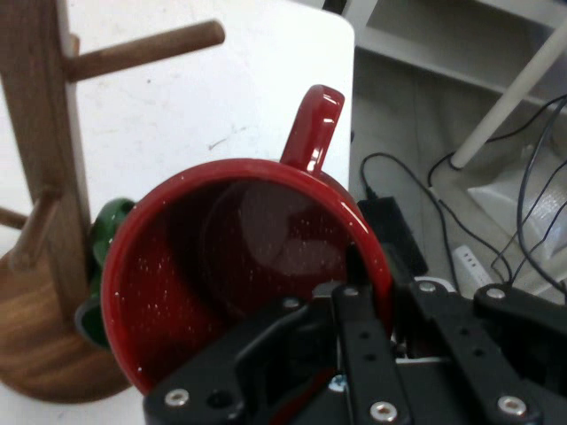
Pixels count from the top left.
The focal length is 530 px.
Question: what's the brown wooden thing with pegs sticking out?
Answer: it looks like a mug tree for hanging cups.

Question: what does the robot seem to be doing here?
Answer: moving a mug near a rack

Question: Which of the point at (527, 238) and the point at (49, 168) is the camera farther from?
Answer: point at (527, 238)

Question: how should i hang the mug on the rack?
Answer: slip its handle over one of the wooden pegs and let go once it's resting securely.

